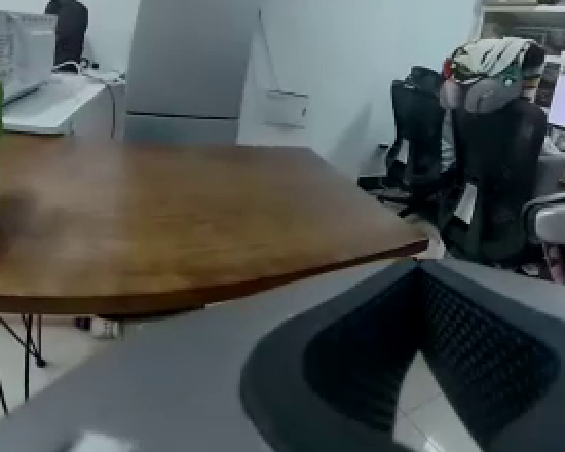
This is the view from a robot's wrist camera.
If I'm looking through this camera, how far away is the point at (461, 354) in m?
0.08 meters
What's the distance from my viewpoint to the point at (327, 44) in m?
1.72 meters
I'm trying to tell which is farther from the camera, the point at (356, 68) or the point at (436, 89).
The point at (356, 68)
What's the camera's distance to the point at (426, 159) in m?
1.73 meters
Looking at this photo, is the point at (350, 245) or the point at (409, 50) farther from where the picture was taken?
The point at (409, 50)
